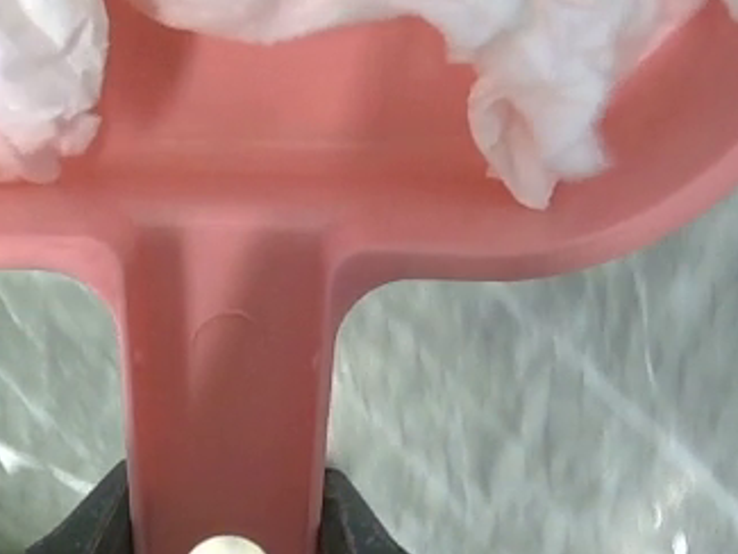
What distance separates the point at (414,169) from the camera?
12.4cm.

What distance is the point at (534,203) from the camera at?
11.5cm.

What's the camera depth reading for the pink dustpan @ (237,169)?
12.2cm.

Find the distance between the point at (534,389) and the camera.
36.1cm.

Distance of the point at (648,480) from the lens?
35.7cm.

